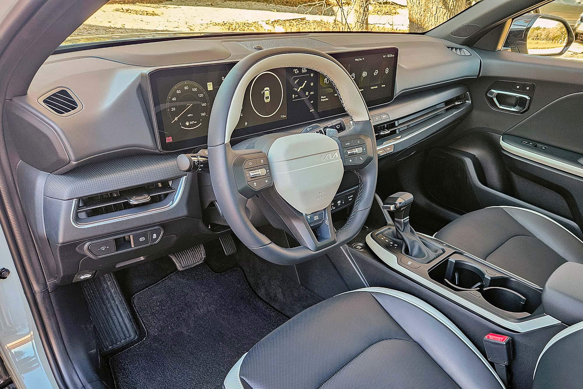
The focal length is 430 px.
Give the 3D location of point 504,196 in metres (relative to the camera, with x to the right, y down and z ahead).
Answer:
(1.01, 0.01, 2.04)

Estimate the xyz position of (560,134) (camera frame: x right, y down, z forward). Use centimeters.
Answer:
(118, -26, 188)

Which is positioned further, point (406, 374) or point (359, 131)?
point (359, 131)

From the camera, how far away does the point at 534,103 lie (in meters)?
1.95

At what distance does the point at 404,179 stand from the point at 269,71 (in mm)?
1329

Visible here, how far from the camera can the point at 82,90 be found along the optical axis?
1053 mm

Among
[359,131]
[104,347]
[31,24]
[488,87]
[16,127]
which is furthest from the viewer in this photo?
[488,87]

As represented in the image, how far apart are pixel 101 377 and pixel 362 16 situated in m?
1.88

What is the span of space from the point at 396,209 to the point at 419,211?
0.98 meters

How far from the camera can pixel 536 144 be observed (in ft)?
6.46

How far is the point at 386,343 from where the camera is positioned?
111 cm

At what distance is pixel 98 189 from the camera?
1084 millimetres

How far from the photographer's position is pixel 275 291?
6.39 ft

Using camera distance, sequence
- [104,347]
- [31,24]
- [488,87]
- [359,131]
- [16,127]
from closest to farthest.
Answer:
[31,24]
[16,127]
[359,131]
[104,347]
[488,87]

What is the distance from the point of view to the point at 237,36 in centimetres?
168

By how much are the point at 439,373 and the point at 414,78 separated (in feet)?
3.97

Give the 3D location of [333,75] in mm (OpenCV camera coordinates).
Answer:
(110, -313, 1139)

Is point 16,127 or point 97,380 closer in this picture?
point 16,127

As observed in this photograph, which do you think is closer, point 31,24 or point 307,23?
point 31,24

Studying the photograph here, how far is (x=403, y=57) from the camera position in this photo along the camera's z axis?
1.83m

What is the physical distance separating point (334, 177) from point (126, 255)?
0.66 m

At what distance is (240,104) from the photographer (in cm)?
98

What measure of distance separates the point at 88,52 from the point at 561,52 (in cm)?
197
